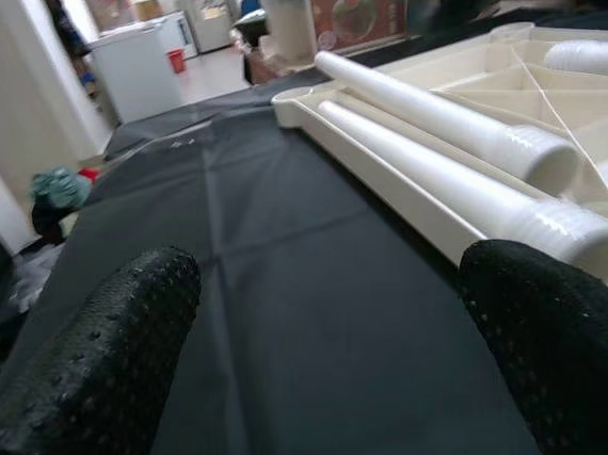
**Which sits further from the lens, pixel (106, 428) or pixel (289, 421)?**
pixel (289, 421)

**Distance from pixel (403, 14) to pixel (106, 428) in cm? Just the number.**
95.9

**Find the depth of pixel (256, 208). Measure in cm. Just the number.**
39.1

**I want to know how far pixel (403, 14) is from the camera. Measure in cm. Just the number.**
87.0

